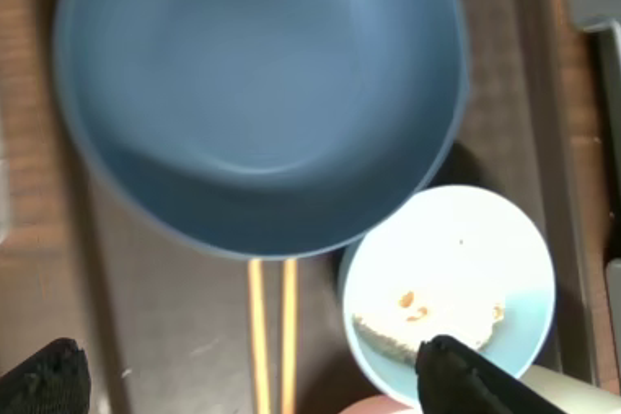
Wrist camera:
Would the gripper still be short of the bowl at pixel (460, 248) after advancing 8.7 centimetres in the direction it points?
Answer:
Yes
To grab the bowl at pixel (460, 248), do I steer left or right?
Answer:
Right
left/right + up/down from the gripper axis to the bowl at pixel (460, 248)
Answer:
Right 12.5 centimetres, down 10.3 centimetres
